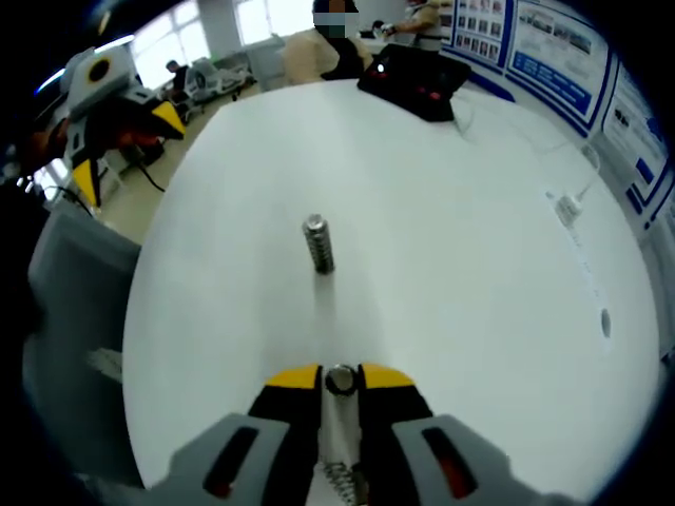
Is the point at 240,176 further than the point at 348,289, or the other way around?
the point at 240,176

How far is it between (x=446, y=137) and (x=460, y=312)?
271 mm

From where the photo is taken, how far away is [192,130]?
2.09m

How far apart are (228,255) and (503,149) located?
438 millimetres

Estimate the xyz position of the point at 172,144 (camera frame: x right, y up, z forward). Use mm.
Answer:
(-2228, 1541, 1990)

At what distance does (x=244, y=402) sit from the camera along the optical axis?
12.7 cm

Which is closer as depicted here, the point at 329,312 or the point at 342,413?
the point at 342,413

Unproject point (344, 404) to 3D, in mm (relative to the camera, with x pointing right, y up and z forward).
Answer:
(2, -96, 126)

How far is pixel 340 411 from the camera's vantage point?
4.88 inches

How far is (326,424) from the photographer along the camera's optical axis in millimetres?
120

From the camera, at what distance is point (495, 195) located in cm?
21.3

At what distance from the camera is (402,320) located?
0.502 feet

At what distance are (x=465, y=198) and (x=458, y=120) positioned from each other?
0.23 metres

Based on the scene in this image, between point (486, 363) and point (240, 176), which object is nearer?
point (486, 363)

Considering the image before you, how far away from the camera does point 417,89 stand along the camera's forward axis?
294 mm

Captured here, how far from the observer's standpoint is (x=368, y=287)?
168 mm

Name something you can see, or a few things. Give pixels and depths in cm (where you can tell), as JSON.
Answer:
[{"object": "small silver metal pin", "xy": [341, 381]}, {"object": "fitted spring", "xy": [323, 253], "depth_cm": 14.9}]

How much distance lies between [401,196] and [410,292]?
10.2cm
